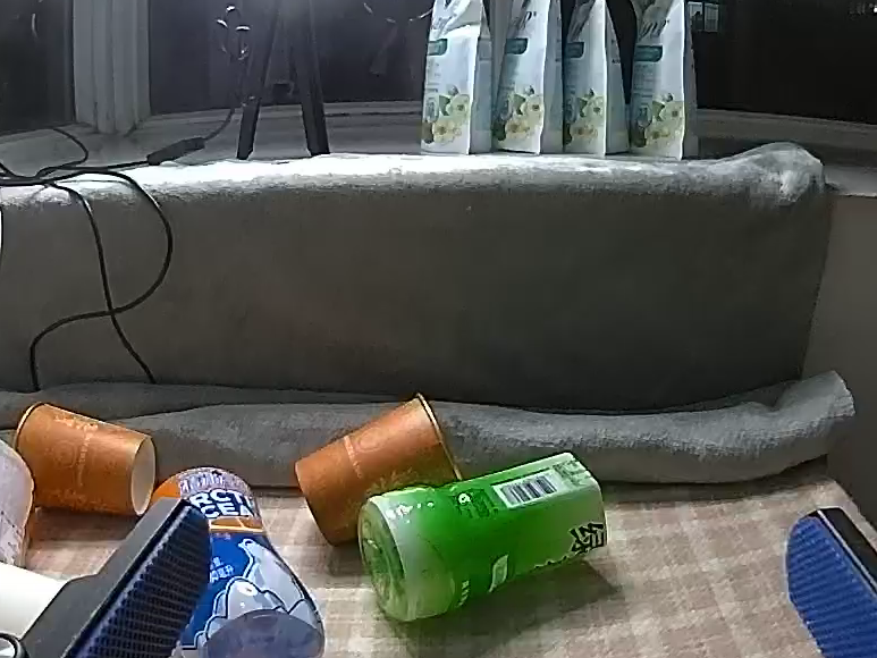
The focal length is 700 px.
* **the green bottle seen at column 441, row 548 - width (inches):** 2
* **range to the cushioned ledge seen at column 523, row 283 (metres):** 0.44
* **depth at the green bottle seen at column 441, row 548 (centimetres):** 30
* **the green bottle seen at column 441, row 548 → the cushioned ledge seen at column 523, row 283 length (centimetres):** 20
